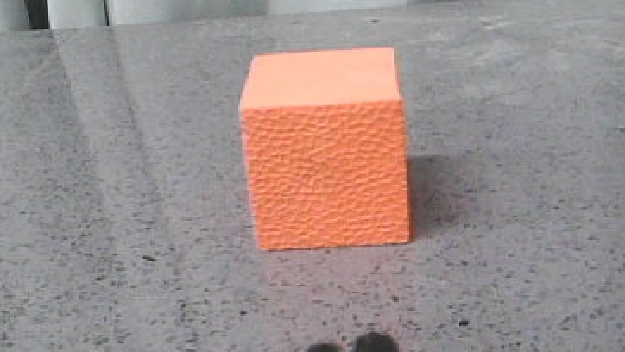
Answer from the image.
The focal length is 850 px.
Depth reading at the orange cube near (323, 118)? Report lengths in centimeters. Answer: 30.3 cm or so.
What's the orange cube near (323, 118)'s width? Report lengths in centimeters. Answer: The orange cube near (323, 118): about 5.8 cm.
